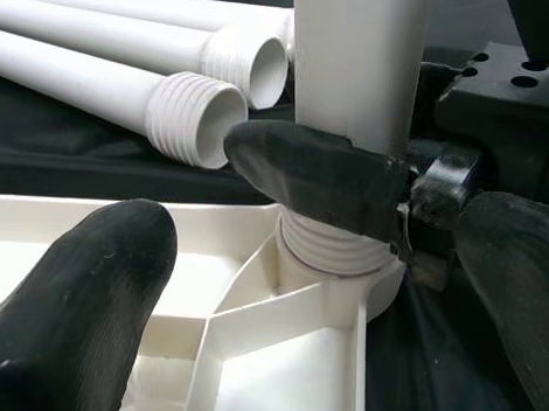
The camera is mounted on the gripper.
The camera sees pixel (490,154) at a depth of 11.8cm.
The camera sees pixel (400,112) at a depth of 12.5cm.
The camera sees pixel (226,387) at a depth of 16.2cm.
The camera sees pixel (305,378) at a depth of 16.2cm.
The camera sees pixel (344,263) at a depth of 15.9cm.
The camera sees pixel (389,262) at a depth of 16.6cm.
